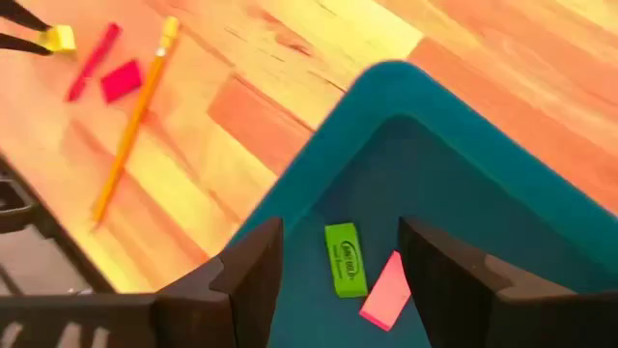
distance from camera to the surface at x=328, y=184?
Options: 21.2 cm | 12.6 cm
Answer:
21.2 cm
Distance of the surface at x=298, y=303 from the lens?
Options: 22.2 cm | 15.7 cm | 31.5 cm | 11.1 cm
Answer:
22.2 cm
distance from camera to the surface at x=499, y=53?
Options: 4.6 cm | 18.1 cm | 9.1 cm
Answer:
18.1 cm
